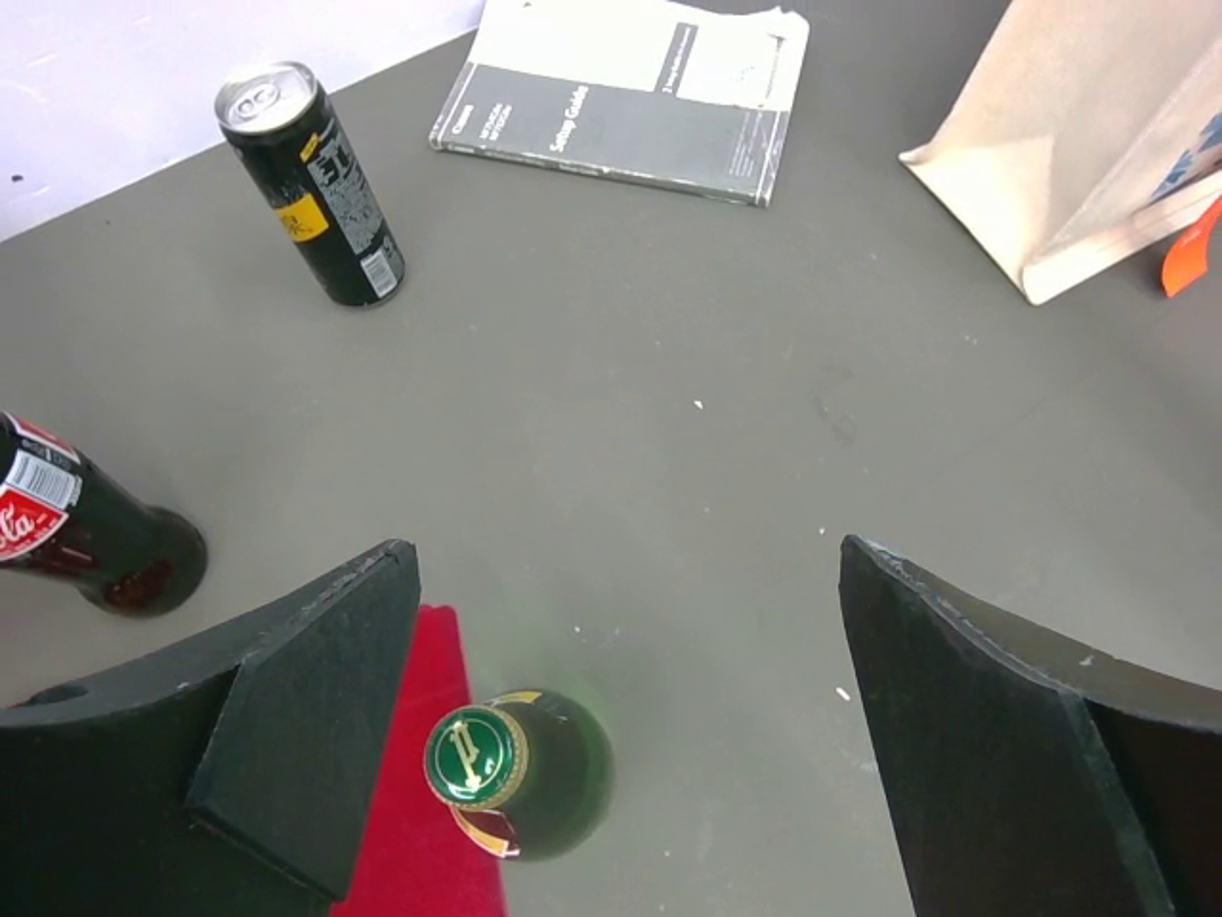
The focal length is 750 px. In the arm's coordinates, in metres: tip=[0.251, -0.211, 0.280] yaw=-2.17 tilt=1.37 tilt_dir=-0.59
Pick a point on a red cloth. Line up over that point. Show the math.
Red cloth: pixel (417, 868)
Going straight down, the gripper lands at: (643, 741)
Offset right in the picture: about -0.110 m
Offset up in the picture: about -0.059 m
Picture right, in the arm's axes = (cos(yaw), sin(yaw)) = (cos(-2.17), sin(-2.17)) = (-0.564, -0.826)
Picture up, in the arm's axes = (-sin(yaw), cos(yaw)) = (0.826, -0.564)
Move = offset right * picture right + offset up * picture up = -0.110 * (-0.564, -0.826) + (-0.059) * (0.826, -0.564) = (0.013, 0.124) m
Goal = tip + move = (0.251, -0.211) + (0.013, 0.124) = (0.264, -0.087) m
Distance to move = sqrt(0.013^2 + 0.124^2) = 0.125 m
Lined up to begin with (within 0.02 m)? 0.125 >= 0.02, so no
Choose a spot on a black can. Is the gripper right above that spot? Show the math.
Black can: pixel (277, 119)
Going straight down, the gripper lands at: (643, 741)
Offset right in the picture: about -0.182 m
Offset up in the picture: about 0.272 m
Picture right, in the arm's axes = (cos(yaw), sin(yaw)) = (cos(-2.17), sin(-2.17)) = (-0.564, -0.826)
Picture up, in the arm's axes = (-sin(yaw), cos(yaw)) = (0.826, -0.564)
Move = offset right * picture right + offset up * picture up = -0.182 * (-0.564, -0.826) + 0.272 * (0.826, -0.564) = (0.327, -0.003) m
Goal = tip + move = (0.251, -0.211) + (0.327, -0.003) = (0.578, -0.214) m
Distance to move = sqrt(0.327^2 + (-0.003)^2) = 0.327 m
Lined up (within 0.02 m)? 0.327 >= 0.02, so no
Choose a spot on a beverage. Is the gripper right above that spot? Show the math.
Beverage: pixel (73, 530)
Going straight down, the gripper lands at: (643, 741)
Offset right in the picture: about -0.251 m
Offset up in the picture: about 0.072 m
Picture right, in the arm's axes = (cos(yaw), sin(yaw)) = (cos(-2.17), sin(-2.17)) = (-0.564, -0.826)
Picture up, in the arm's axes = (-sin(yaw), cos(yaw)) = (0.826, -0.564)
Move = offset right * picture right + offset up * picture up = -0.251 * (-0.564, -0.826) + 0.072 * (0.826, -0.564) = (0.201, 0.167) m
Goal = tip + move = (0.251, -0.211) + (0.201, 0.167) = (0.452, -0.044) m
Distance to move = sqrt(0.201^2 + 0.167^2) = 0.261 m
Lined up (within 0.02 m)? 0.261 >= 0.02, so no
